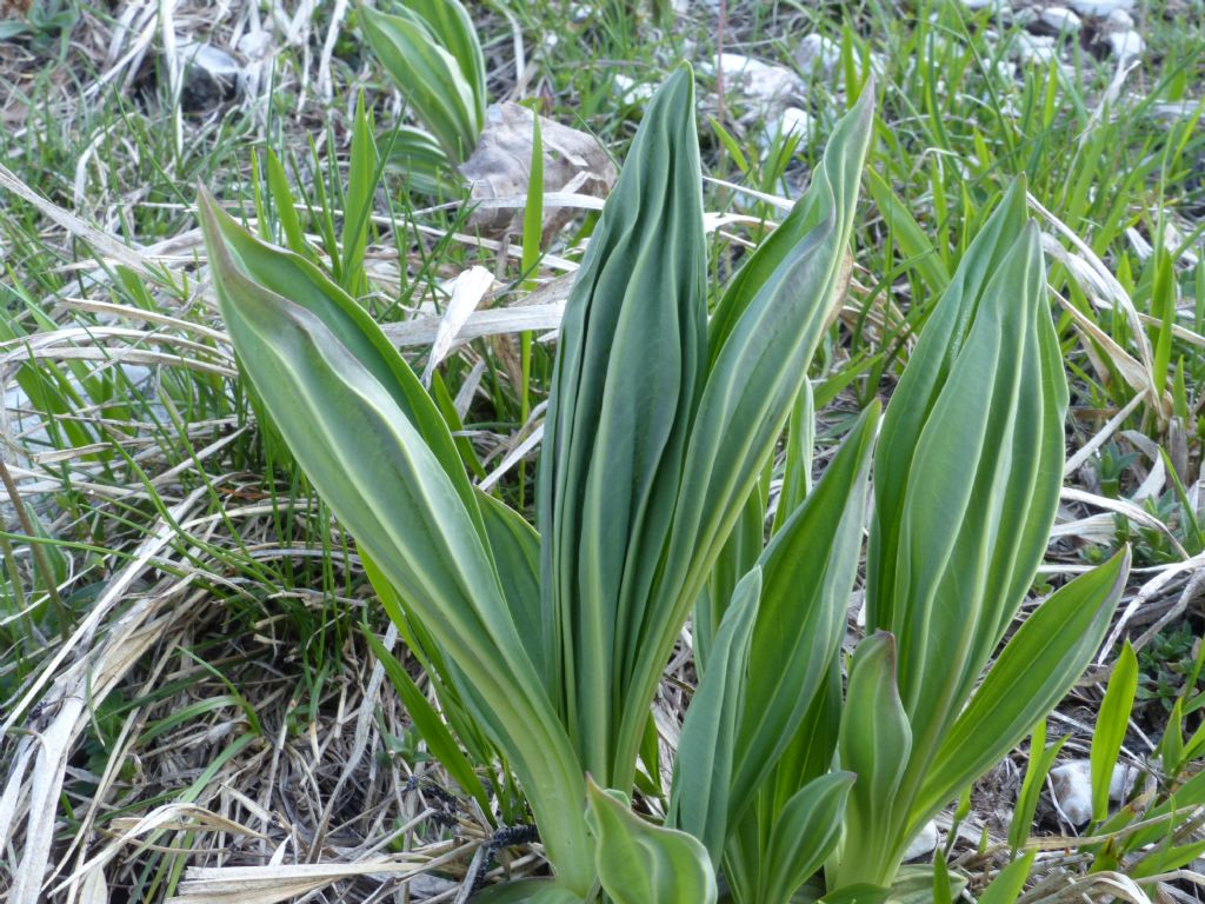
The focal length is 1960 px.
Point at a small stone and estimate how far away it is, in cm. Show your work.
Location: (1082, 788)
Opposite edges: (1054, 795), (1137, 777)
Size in pixels = √((1137 − 1054)² + (795 − 777)²) = 85 px
Real size ≈ 3.4 cm
Depth = focal length × real size ÷ size in pixels = 1960 × 3.4 ÷ 85 = 78.4 cm
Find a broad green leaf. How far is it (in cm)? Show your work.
Location: (624, 425)
Opposite edges: (591, 772), (683, 68)
Size in pixels = √((683 − 591)² + (772 − 68)²) = 710 px
Real size ≈ 22.7 cm
Depth = focal length × real size ÷ size in pixels = 1960 × 22.7 ÷ 710 = 62.7 cm
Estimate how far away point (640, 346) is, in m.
0.614
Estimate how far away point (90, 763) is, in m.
0.807
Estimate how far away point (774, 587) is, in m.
0.640
